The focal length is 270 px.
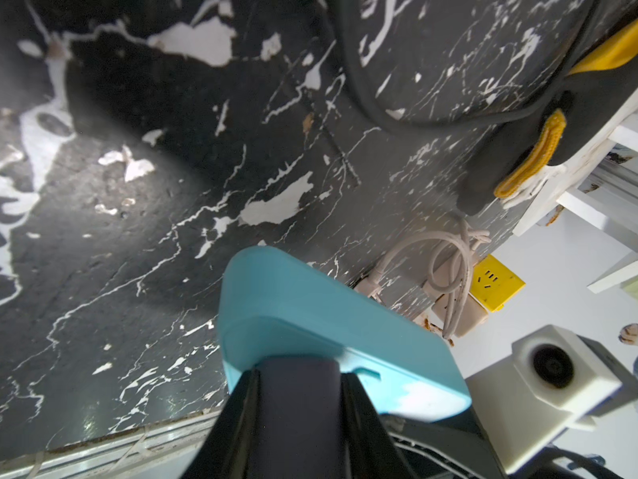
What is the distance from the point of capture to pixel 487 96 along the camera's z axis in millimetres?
179

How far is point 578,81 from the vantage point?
0.213 m

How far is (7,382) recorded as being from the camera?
112 mm

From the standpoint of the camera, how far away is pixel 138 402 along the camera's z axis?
0.620 feet

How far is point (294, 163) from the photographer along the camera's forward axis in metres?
0.122

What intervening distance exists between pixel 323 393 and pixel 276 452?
1.8cm

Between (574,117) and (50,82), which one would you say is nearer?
(50,82)

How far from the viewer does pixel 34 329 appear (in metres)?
0.102

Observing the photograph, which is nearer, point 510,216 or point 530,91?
point 530,91

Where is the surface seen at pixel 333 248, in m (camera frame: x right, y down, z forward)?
(0.009, 0.006, 0.197)

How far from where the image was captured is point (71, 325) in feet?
0.366

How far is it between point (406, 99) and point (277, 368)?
13.0cm

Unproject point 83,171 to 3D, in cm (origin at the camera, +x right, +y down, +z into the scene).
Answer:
(-7.2, -2.0, 7.7)

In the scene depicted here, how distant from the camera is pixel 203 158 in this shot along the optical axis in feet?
0.315

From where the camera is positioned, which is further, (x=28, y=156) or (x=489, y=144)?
(x=489, y=144)

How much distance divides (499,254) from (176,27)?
2.619 ft

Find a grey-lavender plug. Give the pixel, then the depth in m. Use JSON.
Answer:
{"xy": [295, 398], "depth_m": 0.076}
